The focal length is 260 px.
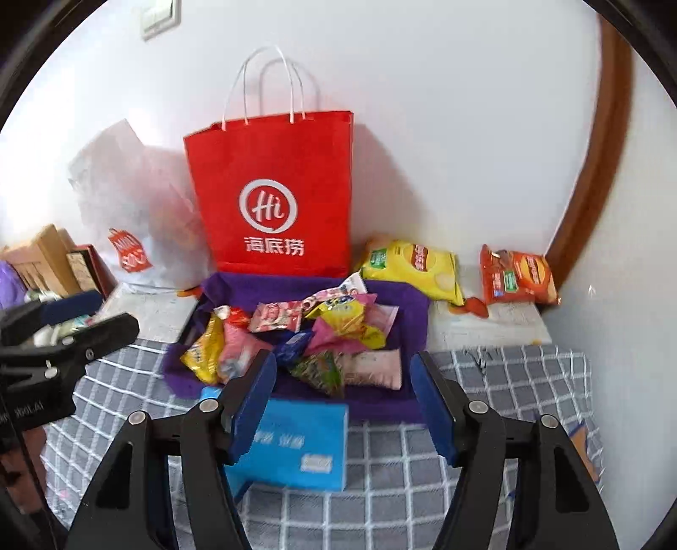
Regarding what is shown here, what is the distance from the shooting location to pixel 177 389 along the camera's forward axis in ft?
0.840

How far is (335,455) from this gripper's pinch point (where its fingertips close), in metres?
0.127

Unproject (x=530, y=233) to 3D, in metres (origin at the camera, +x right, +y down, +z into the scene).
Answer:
(0.392, -0.117, 0.438)

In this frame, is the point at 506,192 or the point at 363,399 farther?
the point at 506,192

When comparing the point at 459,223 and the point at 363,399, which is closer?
the point at 363,399

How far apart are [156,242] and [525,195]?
0.651 meters

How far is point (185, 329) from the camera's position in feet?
1.049

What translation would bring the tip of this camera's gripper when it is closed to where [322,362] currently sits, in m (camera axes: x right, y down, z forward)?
(-0.024, 0.042, 0.141)

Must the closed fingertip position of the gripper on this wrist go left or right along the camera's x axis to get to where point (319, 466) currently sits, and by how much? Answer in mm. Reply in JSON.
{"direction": "left", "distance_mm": 23}

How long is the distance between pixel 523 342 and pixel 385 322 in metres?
0.244

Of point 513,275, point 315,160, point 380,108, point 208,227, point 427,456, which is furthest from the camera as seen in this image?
point 513,275

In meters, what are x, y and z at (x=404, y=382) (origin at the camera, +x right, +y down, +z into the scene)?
(0.073, 0.113, 0.295)

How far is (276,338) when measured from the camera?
35.3 centimetres

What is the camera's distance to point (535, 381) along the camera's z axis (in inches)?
11.61

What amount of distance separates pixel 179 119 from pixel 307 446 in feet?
1.665

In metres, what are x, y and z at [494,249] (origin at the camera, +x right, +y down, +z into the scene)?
(0.313, -0.081, 0.475)

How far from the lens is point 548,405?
0.863 feet

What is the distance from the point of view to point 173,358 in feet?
0.919

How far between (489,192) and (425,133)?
0.530 feet

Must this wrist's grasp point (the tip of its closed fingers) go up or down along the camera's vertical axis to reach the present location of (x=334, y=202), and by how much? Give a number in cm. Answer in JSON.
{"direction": "up", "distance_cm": 14.5}

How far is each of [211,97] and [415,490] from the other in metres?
0.595

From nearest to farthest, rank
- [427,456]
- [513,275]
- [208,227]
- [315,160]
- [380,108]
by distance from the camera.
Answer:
[427,456], [315,160], [380,108], [208,227], [513,275]

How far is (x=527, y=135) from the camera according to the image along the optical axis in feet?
0.996

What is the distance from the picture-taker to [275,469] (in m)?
0.181

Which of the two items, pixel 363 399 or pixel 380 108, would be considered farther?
pixel 380 108

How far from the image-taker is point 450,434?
0.212 feet

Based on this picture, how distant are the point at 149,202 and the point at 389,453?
0.468m
